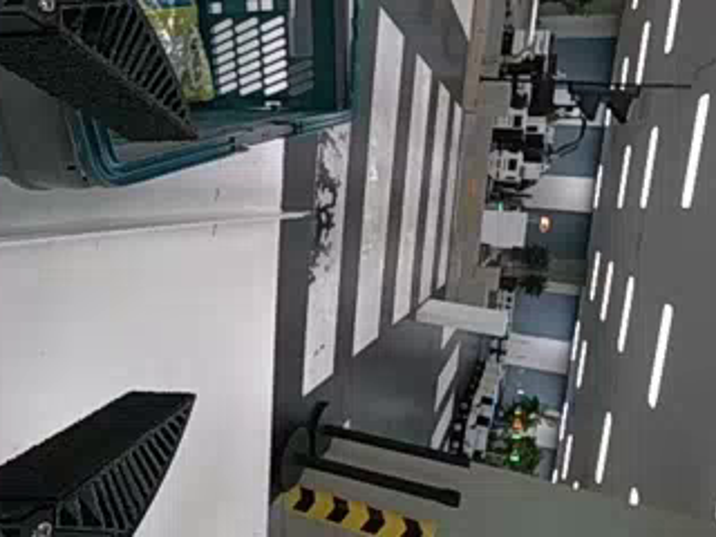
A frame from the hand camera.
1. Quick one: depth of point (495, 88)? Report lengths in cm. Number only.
622.7
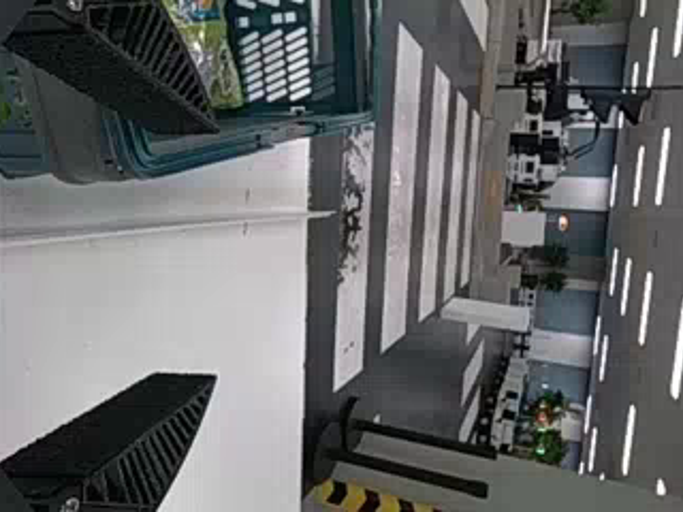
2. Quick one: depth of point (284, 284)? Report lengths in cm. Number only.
63.0
